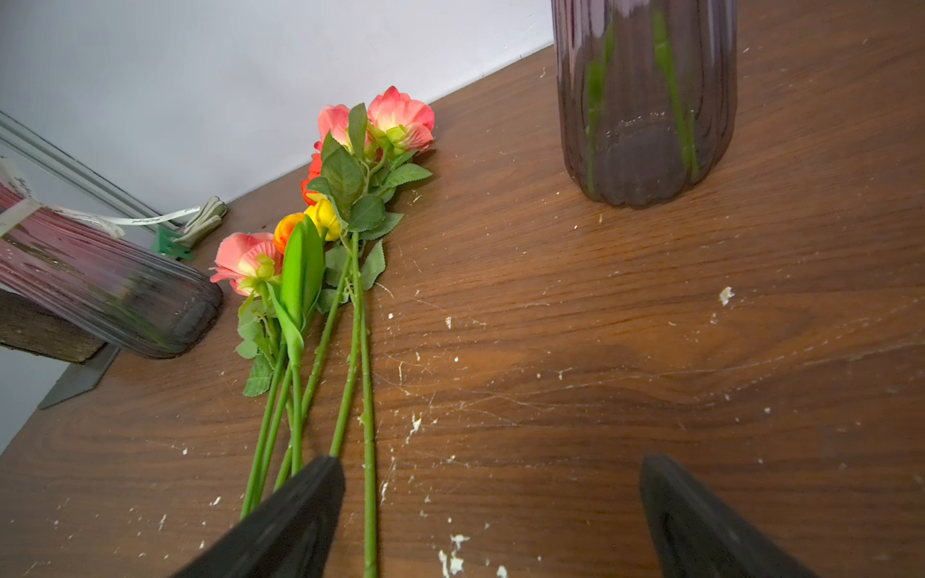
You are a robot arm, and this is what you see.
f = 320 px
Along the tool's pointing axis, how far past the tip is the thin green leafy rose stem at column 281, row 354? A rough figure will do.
6 inches

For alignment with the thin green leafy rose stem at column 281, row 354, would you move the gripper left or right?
left

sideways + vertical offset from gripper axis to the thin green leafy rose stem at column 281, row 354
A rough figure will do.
7 inches to the left, 3 inches down

